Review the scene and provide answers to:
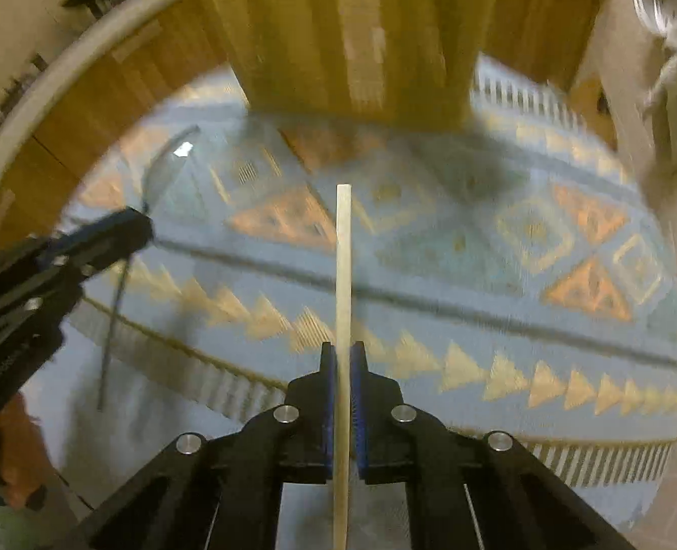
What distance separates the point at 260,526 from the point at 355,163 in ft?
0.690

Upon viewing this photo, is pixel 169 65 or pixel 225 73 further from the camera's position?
pixel 169 65

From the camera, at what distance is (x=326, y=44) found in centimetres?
16.0

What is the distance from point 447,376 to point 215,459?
132 millimetres

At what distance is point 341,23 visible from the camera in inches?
5.54

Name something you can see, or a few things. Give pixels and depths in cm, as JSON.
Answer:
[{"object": "pale wooden stick", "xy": [343, 264], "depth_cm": 14.0}]

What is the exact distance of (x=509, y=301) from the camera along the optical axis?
166 millimetres

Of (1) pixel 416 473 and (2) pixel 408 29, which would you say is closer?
(1) pixel 416 473

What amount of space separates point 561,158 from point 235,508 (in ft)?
0.952

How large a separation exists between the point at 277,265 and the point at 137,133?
9.74 inches

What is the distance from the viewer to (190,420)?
16.4 cm

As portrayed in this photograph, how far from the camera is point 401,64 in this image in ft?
0.533

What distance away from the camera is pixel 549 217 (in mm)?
180

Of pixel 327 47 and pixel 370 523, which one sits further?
pixel 327 47

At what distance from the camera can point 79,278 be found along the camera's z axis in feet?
0.287

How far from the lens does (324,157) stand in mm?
214

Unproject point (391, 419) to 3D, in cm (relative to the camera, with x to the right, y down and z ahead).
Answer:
(1.4, 3.9, 7.8)

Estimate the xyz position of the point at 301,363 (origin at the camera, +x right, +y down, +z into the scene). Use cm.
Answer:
(-2.1, 5.0, 16.9)
